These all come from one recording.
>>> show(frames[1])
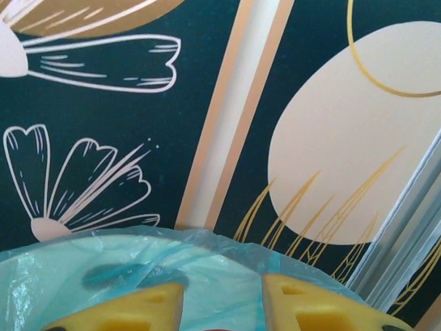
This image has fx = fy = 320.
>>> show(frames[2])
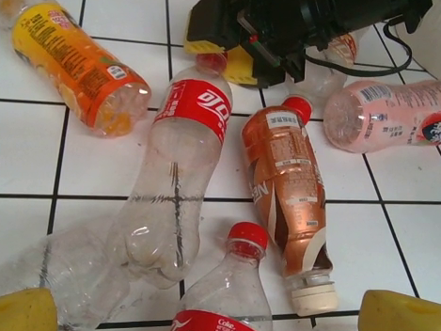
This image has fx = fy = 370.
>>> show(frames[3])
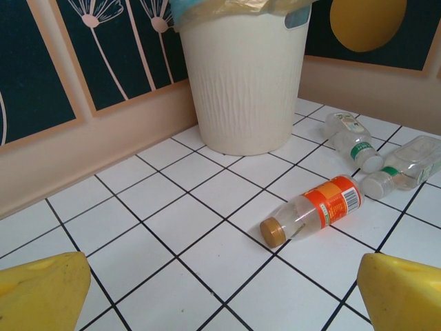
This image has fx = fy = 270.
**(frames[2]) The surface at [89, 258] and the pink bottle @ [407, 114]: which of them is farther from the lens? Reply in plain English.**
Of the pair the surface at [89, 258] and the pink bottle @ [407, 114], the one farther out is the pink bottle @ [407, 114].

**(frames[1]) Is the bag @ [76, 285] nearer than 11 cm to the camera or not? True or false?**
false

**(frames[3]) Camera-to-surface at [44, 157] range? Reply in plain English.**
The surface at [44, 157] has a depth from the camera of 53.7 cm.

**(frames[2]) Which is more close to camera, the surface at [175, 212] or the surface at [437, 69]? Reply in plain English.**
Between the surface at [175, 212] and the surface at [437, 69], the one that comes first in depth is the surface at [175, 212].

